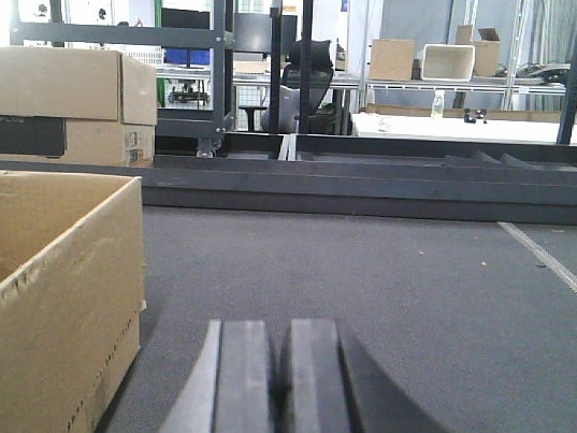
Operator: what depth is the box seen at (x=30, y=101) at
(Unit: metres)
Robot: 1.031 m
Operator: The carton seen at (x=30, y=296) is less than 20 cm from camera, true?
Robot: nope
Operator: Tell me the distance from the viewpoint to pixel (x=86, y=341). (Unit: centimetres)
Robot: 40.5 cm
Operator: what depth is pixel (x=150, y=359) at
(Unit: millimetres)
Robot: 565 mm
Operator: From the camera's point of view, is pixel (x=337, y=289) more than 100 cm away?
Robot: nope
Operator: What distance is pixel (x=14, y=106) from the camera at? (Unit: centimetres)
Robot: 103.1 cm
